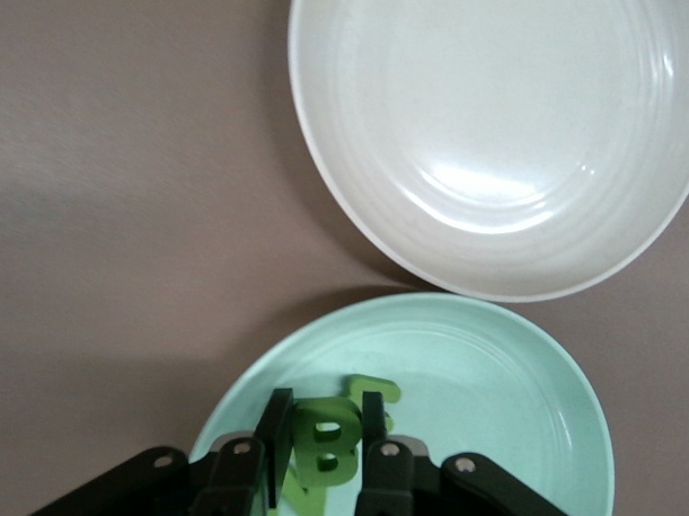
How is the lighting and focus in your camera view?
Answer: The light is dim and the picture is a bit soft, with bright glare on the white plate.
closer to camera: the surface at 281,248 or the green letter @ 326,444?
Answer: the green letter @ 326,444
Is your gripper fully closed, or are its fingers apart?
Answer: Partly open, with its fingers apart.
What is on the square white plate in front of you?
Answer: The white plate is round, and it's empty.
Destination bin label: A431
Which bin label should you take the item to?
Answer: A431
